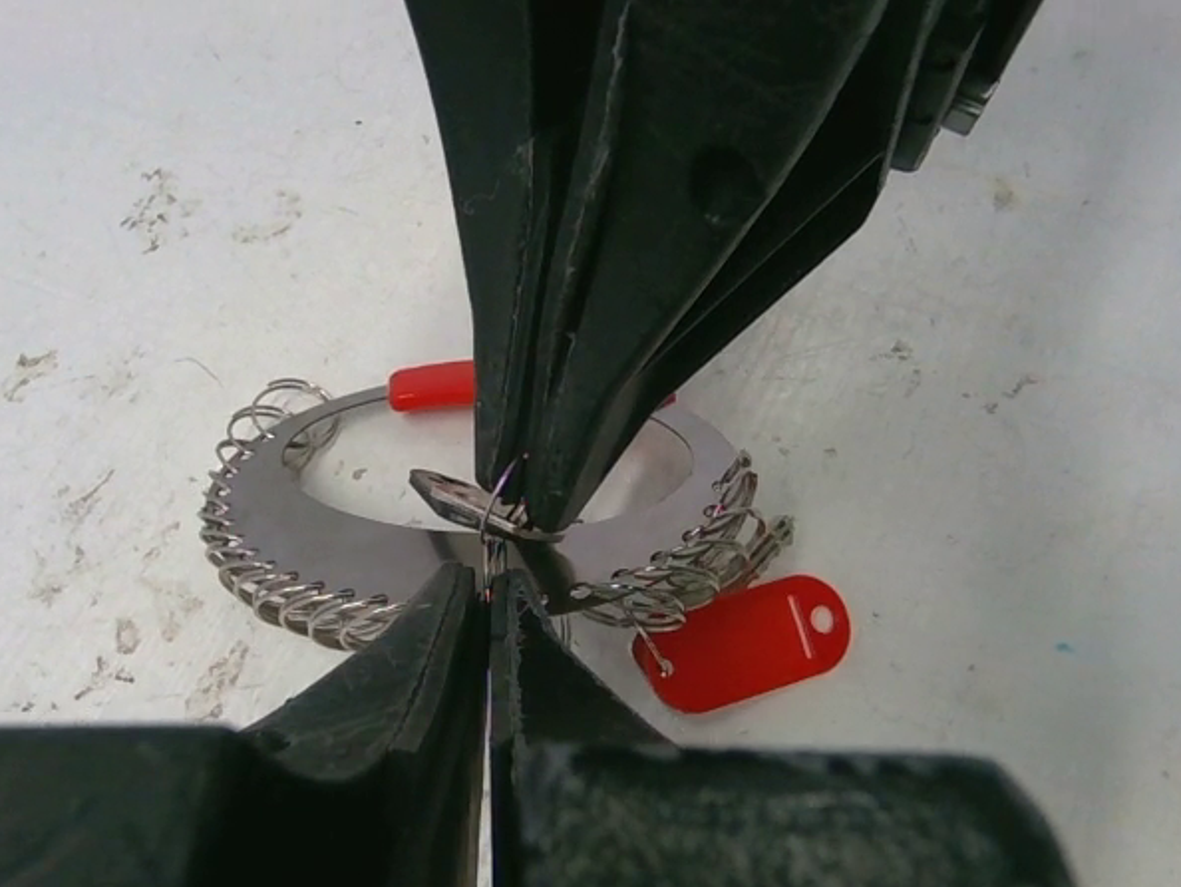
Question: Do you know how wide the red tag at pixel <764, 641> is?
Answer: 2.2cm

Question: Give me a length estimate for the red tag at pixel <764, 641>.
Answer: 4.6cm

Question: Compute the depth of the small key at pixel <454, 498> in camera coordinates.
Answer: 15.9cm

